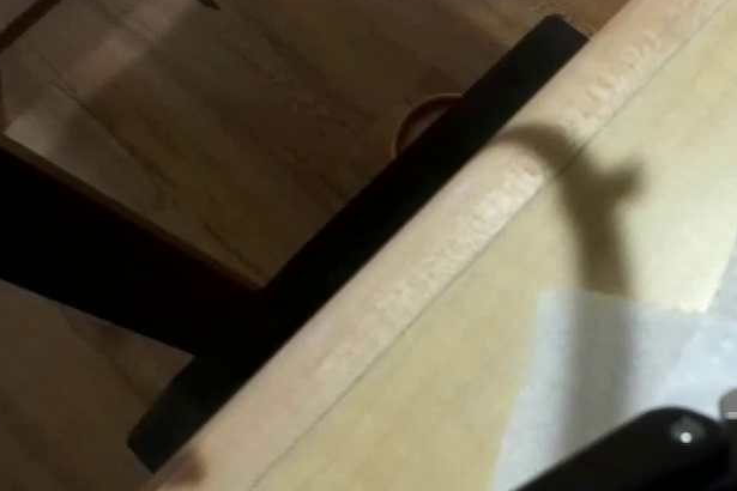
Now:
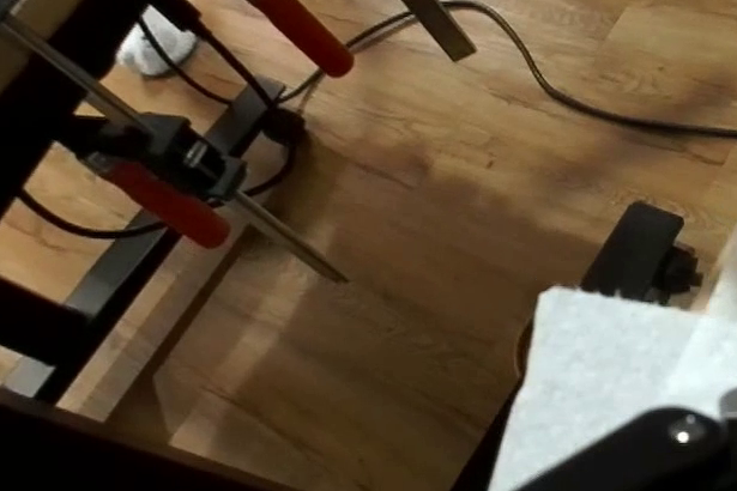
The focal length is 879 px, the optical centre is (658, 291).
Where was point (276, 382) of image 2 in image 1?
[135, 98]
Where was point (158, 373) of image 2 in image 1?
[4, 53]
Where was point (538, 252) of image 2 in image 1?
[442, 37]
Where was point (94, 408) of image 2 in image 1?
out of view
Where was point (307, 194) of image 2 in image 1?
out of view
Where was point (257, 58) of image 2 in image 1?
out of view
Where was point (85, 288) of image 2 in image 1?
out of view
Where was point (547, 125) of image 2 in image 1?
out of view
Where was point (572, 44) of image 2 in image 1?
out of view
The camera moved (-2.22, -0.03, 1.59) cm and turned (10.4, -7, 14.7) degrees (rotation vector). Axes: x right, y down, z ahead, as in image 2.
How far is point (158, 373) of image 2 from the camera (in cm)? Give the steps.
Match in image 1: (4, 53)
Lens distortion: small
Without the rotation = (4, 53) rotated by (-10.4, 7, -14.7) degrees = (150, 371)
Parallax in x = 150 - 158 = -8 px, too small to triangulate
Depth by eye ≈ 131.8 cm
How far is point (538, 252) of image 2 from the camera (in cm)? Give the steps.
Match in image 1: (442, 37)
Lens distortion: small
Without the rotation = (442, 37) rotated by (-10.4, 7, -14.7) degrees = (523, 251)
Parallax in x = 523 - 538 = -15 px
Pixels from centre = 523 - 658 = -135 px
Depth = (focal length · move right - pixels from centre · move ahead) / parallax = (879 · (-2.22) - (-135) · 1.59) / (-15) = (-1951.38 - (-214.65)) / (-15) = -1736.73 / (-15) = 115.8 cm
